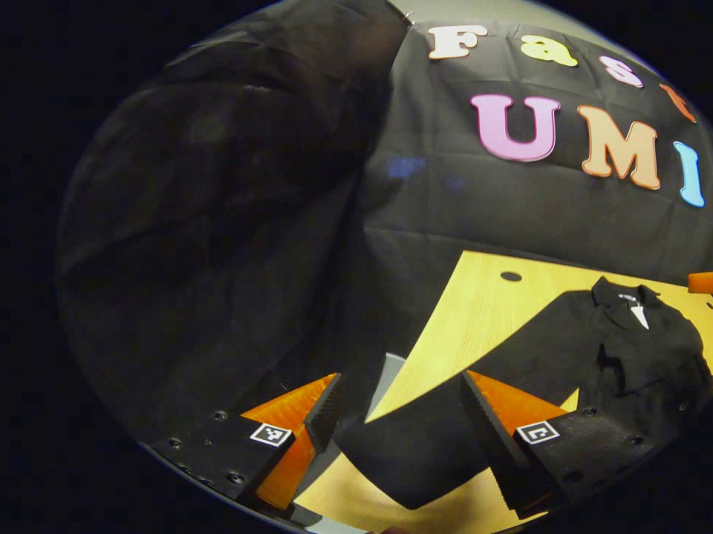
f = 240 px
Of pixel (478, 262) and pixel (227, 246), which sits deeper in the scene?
Looks like pixel (478, 262).

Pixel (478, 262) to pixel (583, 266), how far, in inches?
Around 17.3 inches, point to point.

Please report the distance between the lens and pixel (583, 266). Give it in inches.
20.2 inches from the camera.

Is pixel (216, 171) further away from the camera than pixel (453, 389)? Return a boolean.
true

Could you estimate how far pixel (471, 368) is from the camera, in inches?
Depth: 9.7 inches.

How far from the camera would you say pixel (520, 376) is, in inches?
Pixel (520, 376) sits about 8.3 inches away.

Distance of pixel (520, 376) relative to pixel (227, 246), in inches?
The distance is about 18.7 inches.

